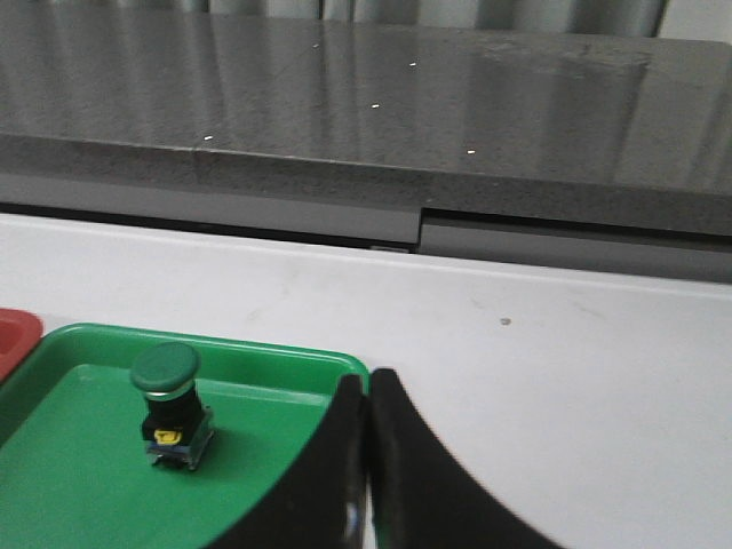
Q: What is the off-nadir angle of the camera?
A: around 55°
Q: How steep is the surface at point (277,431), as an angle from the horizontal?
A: around 0°
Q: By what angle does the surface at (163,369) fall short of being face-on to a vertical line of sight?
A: around 2°
